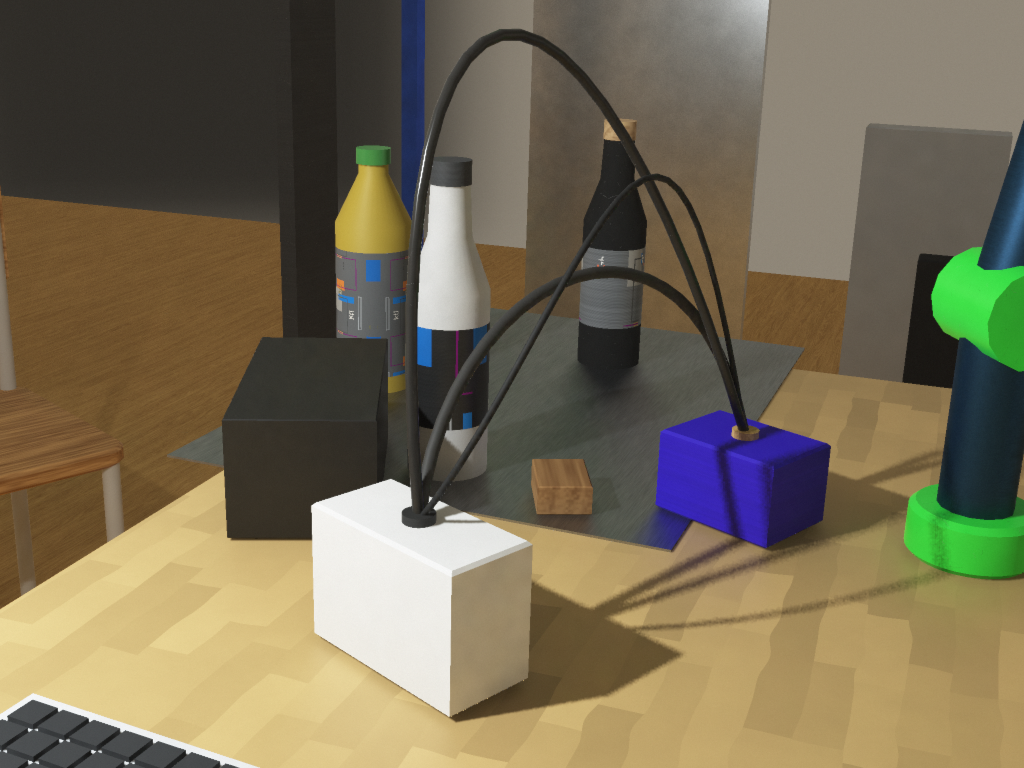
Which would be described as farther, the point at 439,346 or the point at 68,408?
the point at 68,408

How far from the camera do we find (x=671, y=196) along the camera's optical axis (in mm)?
3096

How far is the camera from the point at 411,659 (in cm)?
64.2

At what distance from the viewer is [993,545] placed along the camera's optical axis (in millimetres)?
789

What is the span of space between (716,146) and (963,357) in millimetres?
2312

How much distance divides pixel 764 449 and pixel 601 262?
0.380 meters

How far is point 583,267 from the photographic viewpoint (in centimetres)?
119.5

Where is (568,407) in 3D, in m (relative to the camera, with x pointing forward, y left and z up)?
(1.093, -0.049, -0.020)

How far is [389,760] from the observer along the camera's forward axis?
59.8 centimetres

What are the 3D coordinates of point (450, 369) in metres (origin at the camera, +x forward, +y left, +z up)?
(0.899, 0.044, 0.010)

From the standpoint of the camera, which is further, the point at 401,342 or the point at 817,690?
the point at 401,342

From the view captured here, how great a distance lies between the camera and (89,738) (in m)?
0.579

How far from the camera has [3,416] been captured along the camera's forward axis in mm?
2105

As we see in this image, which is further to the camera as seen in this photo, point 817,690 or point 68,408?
point 68,408

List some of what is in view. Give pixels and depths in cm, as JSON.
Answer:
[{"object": "box", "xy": [303, 431], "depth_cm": 80.2}, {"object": "block", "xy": [561, 487], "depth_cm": 86.6}]

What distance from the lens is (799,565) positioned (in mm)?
812

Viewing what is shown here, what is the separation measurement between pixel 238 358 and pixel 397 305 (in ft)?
9.937

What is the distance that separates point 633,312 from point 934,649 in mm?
543
